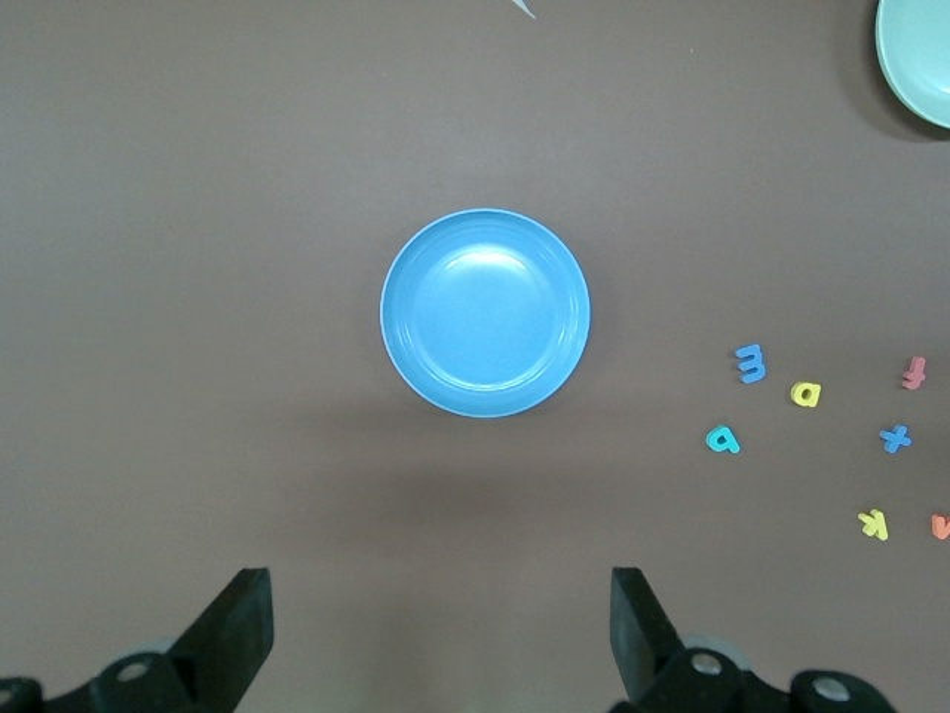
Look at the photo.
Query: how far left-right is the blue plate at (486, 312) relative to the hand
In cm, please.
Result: right by 1.6
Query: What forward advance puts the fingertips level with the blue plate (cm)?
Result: 40.5
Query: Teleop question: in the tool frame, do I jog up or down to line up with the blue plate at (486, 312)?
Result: up
